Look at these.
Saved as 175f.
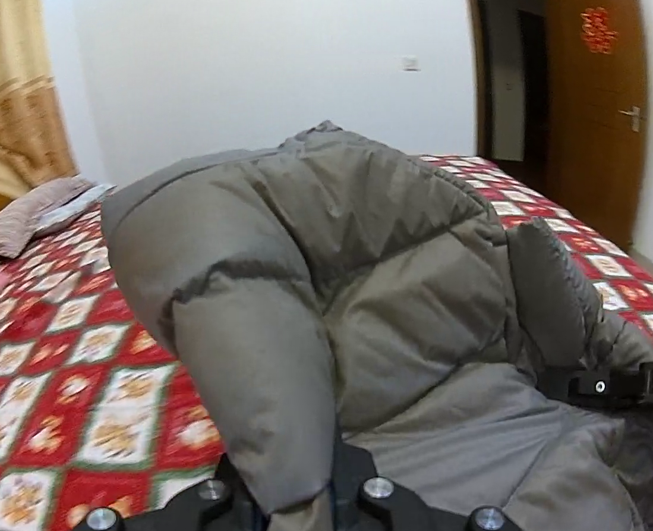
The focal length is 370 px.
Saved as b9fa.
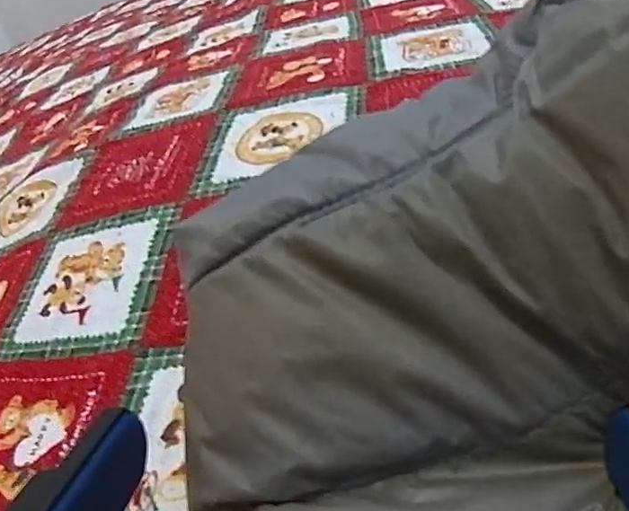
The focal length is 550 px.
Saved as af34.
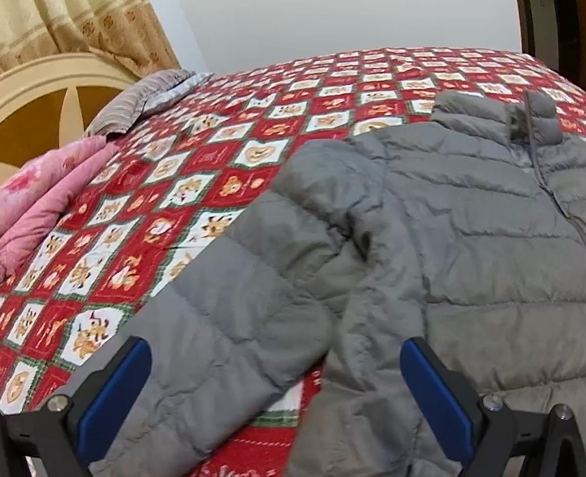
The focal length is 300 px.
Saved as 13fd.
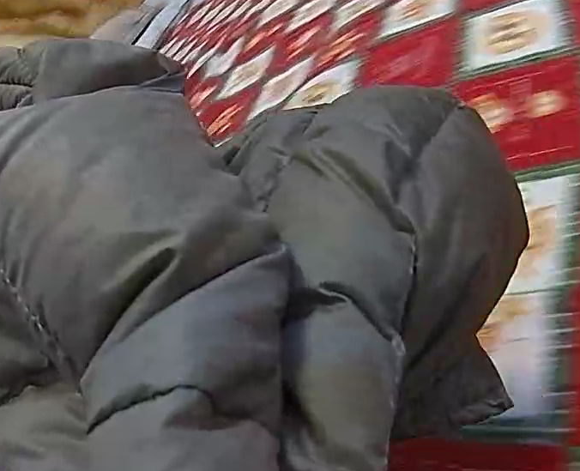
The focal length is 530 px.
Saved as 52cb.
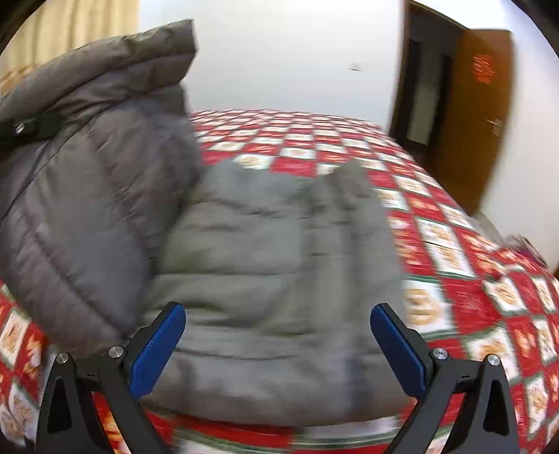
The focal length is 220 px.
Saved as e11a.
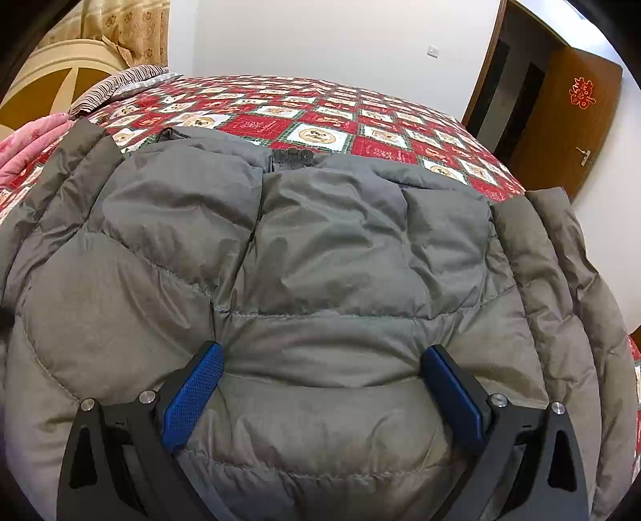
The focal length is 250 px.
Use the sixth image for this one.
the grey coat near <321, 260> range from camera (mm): 110
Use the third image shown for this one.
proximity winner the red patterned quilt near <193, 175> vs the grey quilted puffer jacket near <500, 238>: grey quilted puffer jacket
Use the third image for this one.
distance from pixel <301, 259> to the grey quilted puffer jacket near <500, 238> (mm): 163
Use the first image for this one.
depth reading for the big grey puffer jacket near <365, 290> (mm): 154
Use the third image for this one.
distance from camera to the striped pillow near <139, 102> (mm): 1048
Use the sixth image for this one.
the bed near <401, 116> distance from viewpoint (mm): 548
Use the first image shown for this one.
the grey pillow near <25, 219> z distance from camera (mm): 940
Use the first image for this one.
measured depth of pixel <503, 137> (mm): 3798
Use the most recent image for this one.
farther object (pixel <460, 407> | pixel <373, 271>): pixel <373, 271>
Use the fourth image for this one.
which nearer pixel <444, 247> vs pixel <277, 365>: pixel <277, 365>
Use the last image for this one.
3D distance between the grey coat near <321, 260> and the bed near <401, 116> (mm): 651
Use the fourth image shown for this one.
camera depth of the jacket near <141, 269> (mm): 81
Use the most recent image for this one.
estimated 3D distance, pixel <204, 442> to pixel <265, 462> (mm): 22
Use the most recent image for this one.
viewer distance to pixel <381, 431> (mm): 75
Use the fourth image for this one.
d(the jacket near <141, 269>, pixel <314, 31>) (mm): 623
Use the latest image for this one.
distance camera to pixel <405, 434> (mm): 73
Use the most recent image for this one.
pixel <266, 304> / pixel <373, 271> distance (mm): 50
